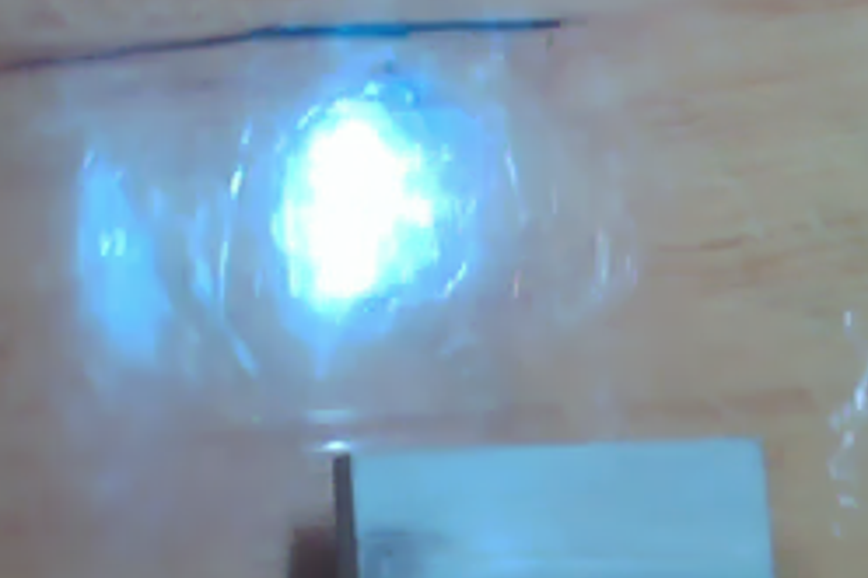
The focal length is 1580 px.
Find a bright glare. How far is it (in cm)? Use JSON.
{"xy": [358, 218], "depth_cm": 32.9}
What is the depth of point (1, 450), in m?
0.325
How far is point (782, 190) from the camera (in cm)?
33.0
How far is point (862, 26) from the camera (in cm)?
33.3
